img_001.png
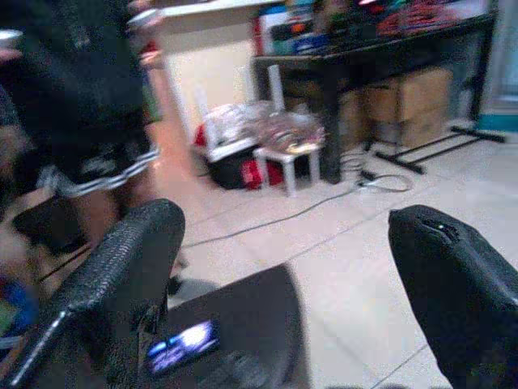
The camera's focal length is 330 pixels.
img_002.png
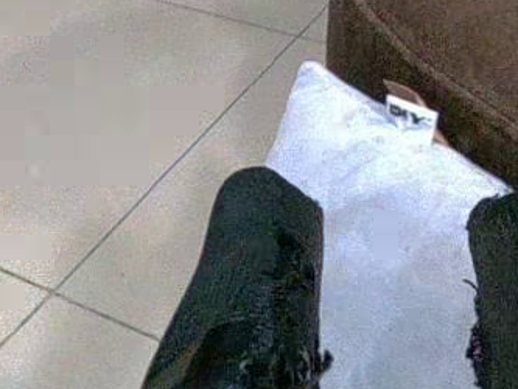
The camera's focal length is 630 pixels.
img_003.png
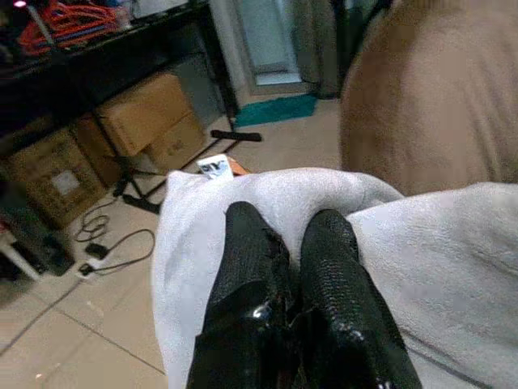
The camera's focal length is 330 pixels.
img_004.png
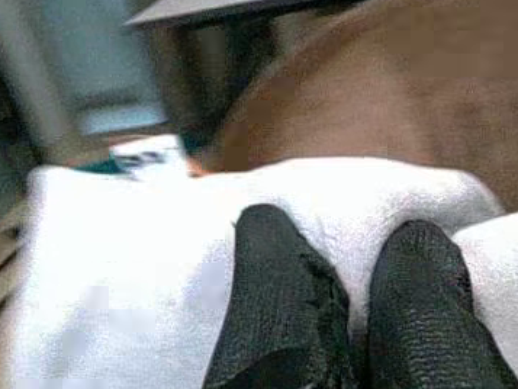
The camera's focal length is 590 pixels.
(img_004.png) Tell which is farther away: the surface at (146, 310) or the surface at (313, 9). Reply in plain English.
Farther: the surface at (313, 9)
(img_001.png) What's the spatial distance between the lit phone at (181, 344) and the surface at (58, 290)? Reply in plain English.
Roughly 641 millimetres.
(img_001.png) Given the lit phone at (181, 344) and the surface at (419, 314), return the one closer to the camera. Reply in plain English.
The nearer one is the surface at (419, 314).
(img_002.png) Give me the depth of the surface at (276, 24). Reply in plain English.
1000 millimetres.
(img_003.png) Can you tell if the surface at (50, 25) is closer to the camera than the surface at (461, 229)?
no
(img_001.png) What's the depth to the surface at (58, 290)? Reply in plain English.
64 millimetres from the camera.
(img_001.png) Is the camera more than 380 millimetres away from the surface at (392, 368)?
yes
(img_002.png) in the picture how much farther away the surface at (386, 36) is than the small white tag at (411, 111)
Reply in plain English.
61 millimetres, approximately.
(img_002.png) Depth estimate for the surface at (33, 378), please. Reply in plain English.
Roughly 598 millimetres from the viewpoint.
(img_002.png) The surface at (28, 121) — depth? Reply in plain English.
Estimated at 858 millimetres.
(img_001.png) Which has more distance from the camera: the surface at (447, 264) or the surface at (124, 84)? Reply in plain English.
The surface at (124, 84) sits farther back.
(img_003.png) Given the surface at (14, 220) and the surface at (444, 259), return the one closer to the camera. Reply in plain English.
The surface at (444, 259) is nearer.
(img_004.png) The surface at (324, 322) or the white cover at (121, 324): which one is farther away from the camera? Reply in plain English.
The white cover at (121, 324) is farther.
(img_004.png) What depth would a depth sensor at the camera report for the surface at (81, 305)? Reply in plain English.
120 millimetres or so.
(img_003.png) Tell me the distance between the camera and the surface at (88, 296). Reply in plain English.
Roughly 1094 millimetres.
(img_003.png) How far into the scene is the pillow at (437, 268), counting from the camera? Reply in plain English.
About 75 millimetres.
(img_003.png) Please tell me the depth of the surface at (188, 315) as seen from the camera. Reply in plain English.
Looks like 113 millimetres.
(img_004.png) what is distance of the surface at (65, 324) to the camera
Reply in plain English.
About 119 millimetres from the camera.
